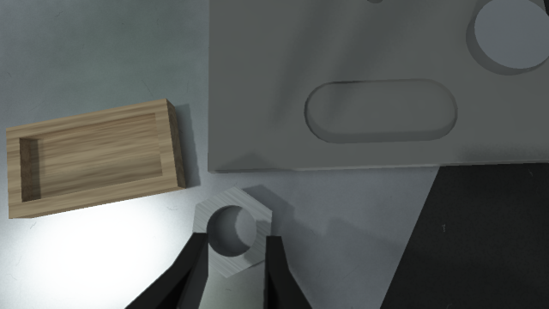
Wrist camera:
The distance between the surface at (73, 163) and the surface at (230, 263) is 10.5 cm.
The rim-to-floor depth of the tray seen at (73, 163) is 0.8 cm.
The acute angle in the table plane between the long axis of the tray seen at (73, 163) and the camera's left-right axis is 11°.
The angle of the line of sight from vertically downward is 11°.
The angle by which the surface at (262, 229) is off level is 0°.
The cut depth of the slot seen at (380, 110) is 0.3 cm.
